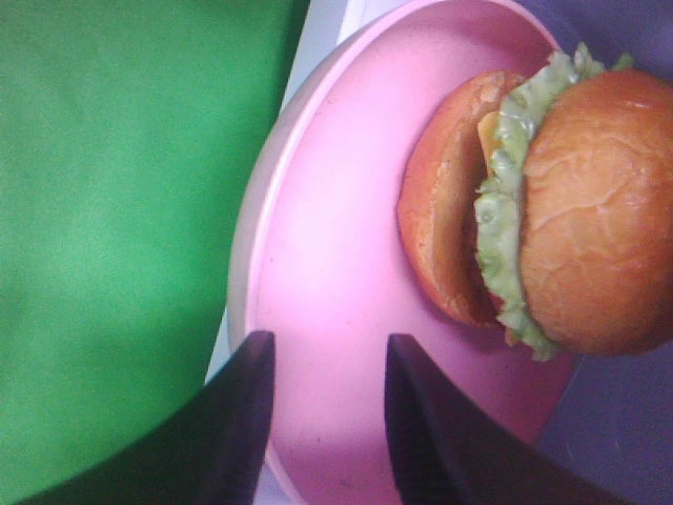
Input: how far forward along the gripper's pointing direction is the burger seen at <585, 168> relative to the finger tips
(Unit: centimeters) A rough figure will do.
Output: 6 cm from the fingertips.
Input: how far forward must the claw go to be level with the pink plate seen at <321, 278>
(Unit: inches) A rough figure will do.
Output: Still 3 in.
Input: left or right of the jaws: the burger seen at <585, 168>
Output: Right, I think.
